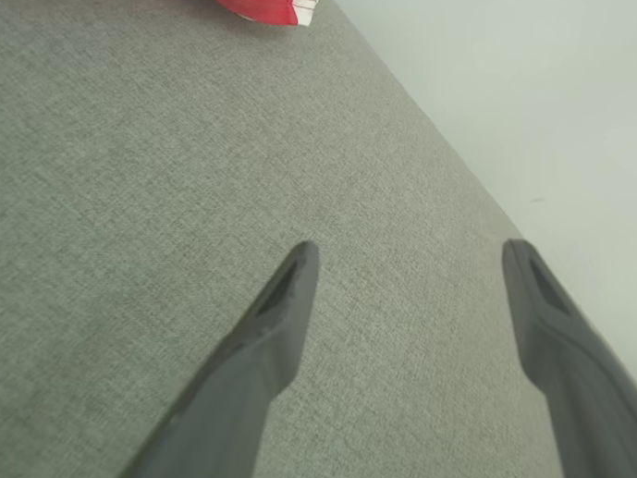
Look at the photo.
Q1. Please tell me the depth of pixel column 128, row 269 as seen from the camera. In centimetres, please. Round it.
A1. Relative to the camera, pixel column 128, row 269 sits at a depth of 18 centimetres.

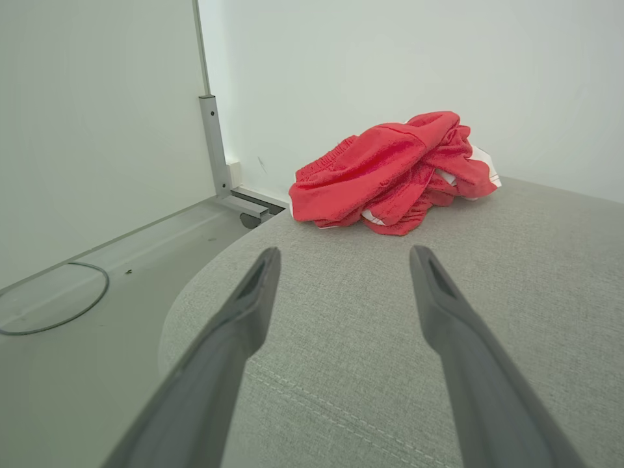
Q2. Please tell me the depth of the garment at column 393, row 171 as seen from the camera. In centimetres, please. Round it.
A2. Relative to the camera, the garment at column 393, row 171 sits at a depth of 32 centimetres.

